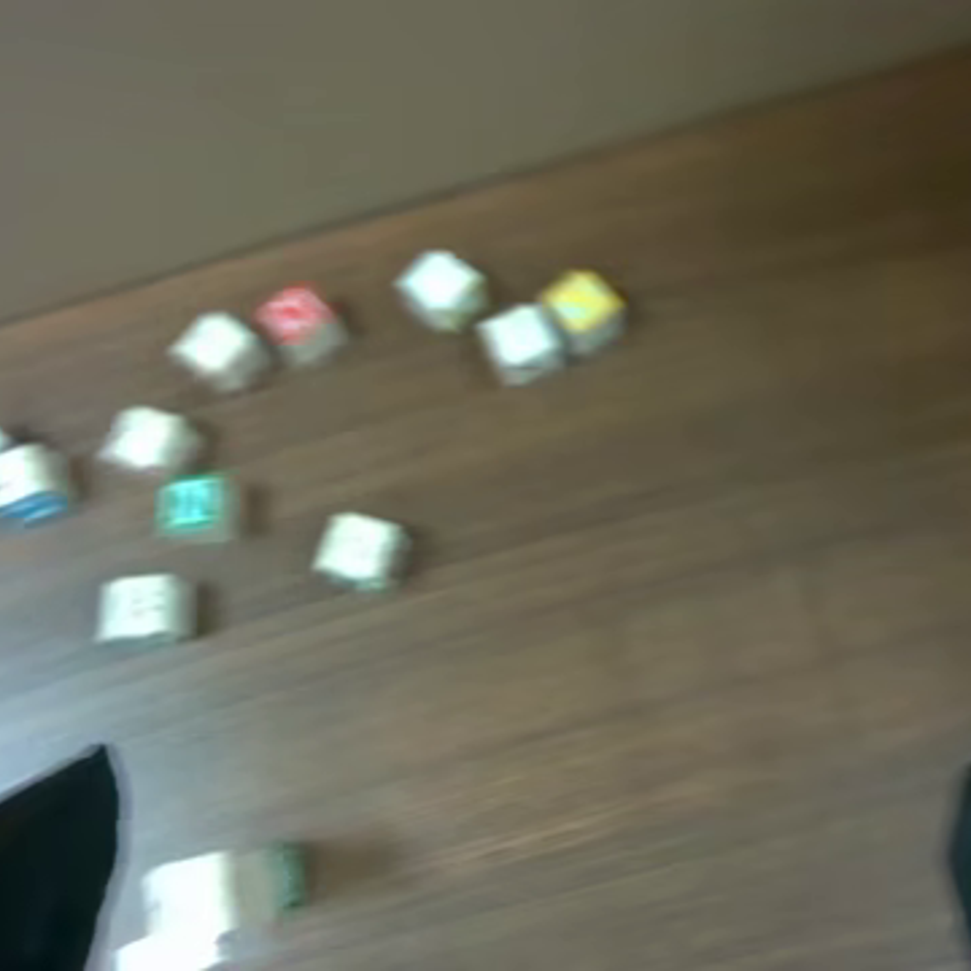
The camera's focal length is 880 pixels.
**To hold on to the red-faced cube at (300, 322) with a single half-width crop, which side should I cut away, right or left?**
Right

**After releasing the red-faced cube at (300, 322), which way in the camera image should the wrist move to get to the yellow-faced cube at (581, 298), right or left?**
Right

